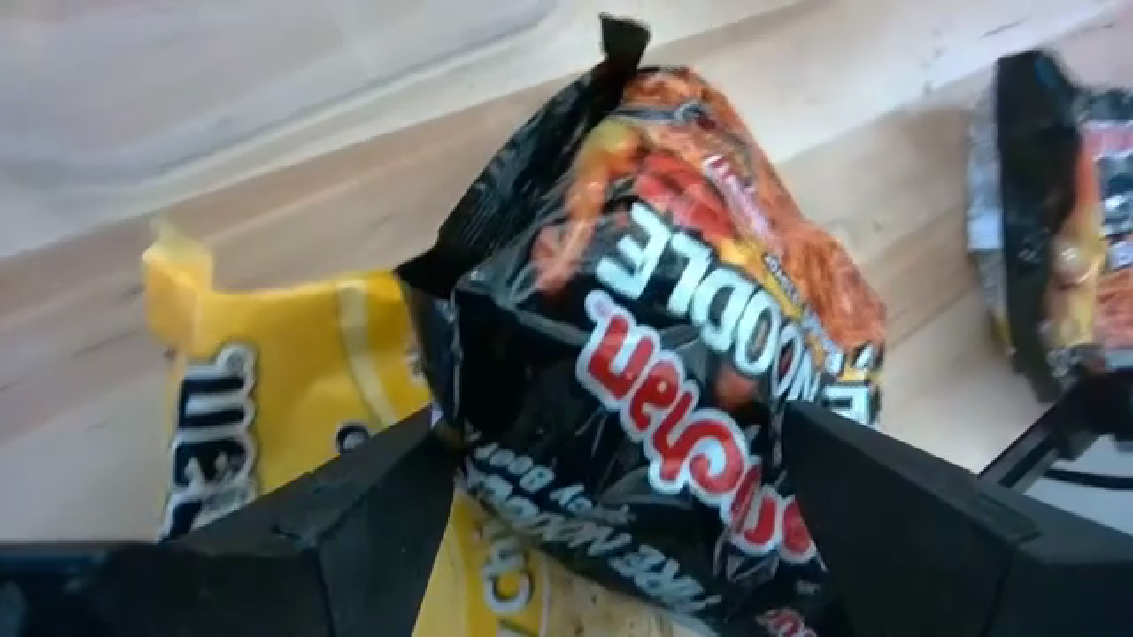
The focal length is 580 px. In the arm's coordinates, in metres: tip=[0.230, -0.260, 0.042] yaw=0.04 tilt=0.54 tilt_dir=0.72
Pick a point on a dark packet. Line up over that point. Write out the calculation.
Dark packet: at (639, 306)
Spot straight below the gripper: (624, 423)
Gap right in the picture: about -0.010 m, ignoring height (the point only appears right of the landing spot because of the viewpoint)
Gap up in the picture: about 0.022 m
Picture right, in the arm's axes = (cos(yaw), sin(yaw)) = (cos(0.04), sin(0.04)) = (0.999, 0.040)
Picture up, in the arm's axes = (-sin(yaw), cos(yaw)) = (-0.040, 0.999)
Move = gap right * picture right + gap up * picture up = -0.010 * (0.999, 0.040) + 0.022 * (-0.040, 0.999) = (-0.011, 0.022) m
Target = tip + move = (0.230, -0.260) + (-0.011, 0.022) = (0.219, -0.238) m
Length of the move = sqrt((-0.011)^2 + 0.022^2) = 0.025 m
Lined up before moving (within 0.02 m)? 0.025 >= 0.02, so no
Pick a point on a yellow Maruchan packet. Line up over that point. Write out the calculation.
Yellow Maruchan packet: at (328, 395)
Spot straight below the gripper: (624, 423)
Gap right in the picture: about -0.052 m
Gap up in the picture: about 0.005 m
Picture right, in the arm's axes = (cos(yaw), sin(yaw)) = (cos(0.04), sin(0.04)) = (0.999, 0.040)
Picture up, in the arm's axes = (-sin(yaw), cos(yaw)) = (-0.040, 0.999)
Move = gap right * picture right + gap up * picture up = -0.052 * (0.999, 0.040) + 0.005 * (-0.040, 0.999) = (-0.052, 0.003) m
Target = tip + move = (0.230, -0.260) + (-0.052, 0.003) = (0.178, -0.257) m
Length of the move = sqrt((-0.052)^2 + 0.003^2) = 0.052 m
Lined up before moving (within 0.02 m)? 0.052 >= 0.02, so no
